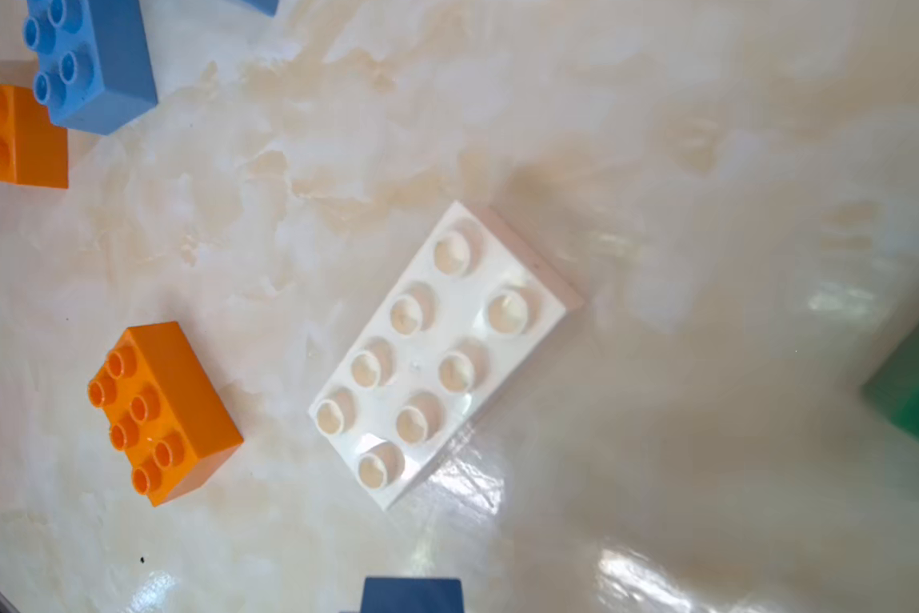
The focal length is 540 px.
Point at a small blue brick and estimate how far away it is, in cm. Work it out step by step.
Pixel: (94, 86)
Edges: (24, 24), (138, 3)
Size in the image = √((138 − 24)² + (24 − 3)²) = 116 px
Physical size ≈ 3.7 cm
Distance from the camera = focal length × physical size / size in the image = 540 × 3.7 / 116 = 17.2 cm
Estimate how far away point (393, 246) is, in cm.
14.0
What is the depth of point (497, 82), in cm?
12.2
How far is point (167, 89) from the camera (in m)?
0.17
